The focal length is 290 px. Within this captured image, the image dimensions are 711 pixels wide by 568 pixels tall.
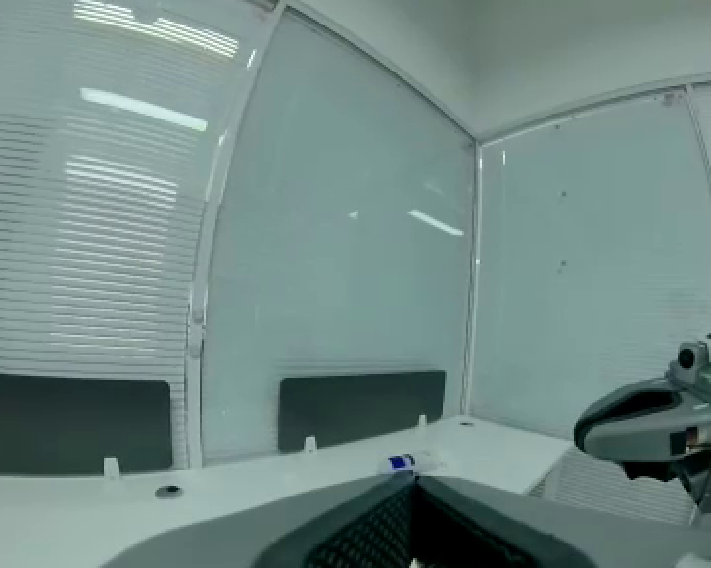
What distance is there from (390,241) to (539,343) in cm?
81.6

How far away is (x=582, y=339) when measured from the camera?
100.1cm

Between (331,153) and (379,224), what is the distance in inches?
12.53

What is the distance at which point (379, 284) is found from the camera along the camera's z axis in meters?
1.159

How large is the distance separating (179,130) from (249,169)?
23.6cm

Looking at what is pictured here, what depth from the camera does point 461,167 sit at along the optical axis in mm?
1564

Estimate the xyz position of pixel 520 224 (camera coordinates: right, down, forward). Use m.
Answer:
(0.816, -0.327, 1.357)

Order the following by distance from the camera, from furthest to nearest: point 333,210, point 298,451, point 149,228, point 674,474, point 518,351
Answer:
point 518,351 → point 333,210 → point 298,451 → point 149,228 → point 674,474

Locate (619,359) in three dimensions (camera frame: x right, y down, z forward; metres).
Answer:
(1.031, 0.268, 0.854)

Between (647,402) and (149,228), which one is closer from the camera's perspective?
(647,402)

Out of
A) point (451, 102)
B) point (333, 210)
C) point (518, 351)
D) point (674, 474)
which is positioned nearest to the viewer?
point (674, 474)

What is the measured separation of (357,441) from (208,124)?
1.140m

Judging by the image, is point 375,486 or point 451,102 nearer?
point 375,486

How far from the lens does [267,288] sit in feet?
2.985

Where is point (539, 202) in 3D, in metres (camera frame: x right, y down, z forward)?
(0.888, -0.434, 1.288)

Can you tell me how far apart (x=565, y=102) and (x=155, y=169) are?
174.6 cm

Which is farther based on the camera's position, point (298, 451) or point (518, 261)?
point (518, 261)

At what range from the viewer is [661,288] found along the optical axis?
30.61 inches

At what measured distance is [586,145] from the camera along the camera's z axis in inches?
44.07

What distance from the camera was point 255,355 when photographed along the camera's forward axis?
863mm

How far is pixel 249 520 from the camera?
0.203 ft

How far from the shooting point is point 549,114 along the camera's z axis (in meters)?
1.268

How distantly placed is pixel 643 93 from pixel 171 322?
6.699 ft
